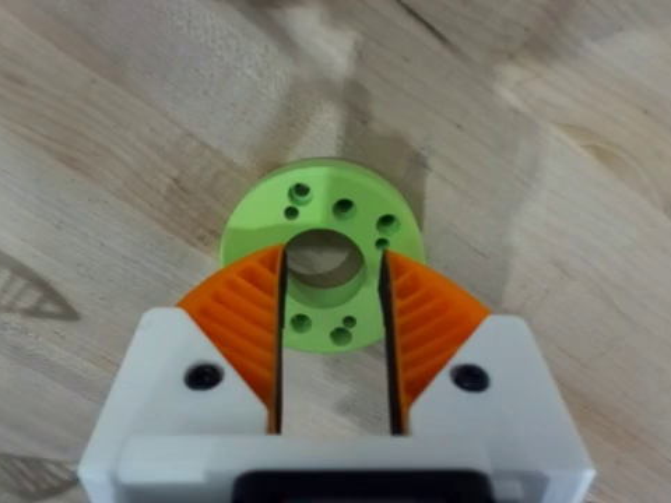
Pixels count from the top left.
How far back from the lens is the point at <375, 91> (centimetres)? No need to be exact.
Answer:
About 21 cm.
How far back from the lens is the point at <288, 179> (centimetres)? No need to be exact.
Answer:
About 21 cm.
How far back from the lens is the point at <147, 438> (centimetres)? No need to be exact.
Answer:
About 10 cm.
